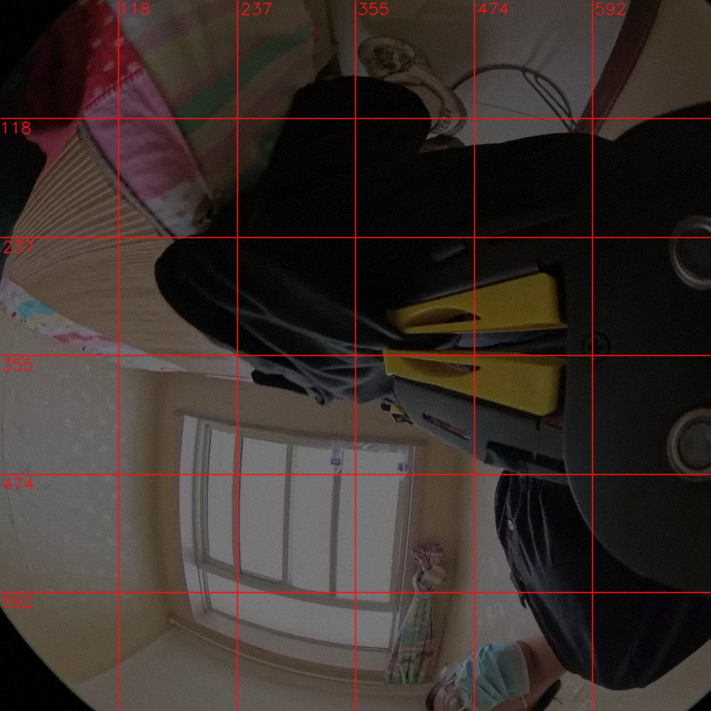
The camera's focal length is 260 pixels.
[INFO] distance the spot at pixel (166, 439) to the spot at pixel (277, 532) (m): 1.3
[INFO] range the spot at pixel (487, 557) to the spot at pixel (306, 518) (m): 1.4
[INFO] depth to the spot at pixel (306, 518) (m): 2.0
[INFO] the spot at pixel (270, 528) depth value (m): 2.0
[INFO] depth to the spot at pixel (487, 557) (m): 1.1
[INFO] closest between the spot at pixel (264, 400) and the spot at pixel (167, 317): spot at pixel (167, 317)
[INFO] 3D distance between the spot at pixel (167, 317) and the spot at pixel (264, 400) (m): 1.5
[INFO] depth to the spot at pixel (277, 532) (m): 2.0
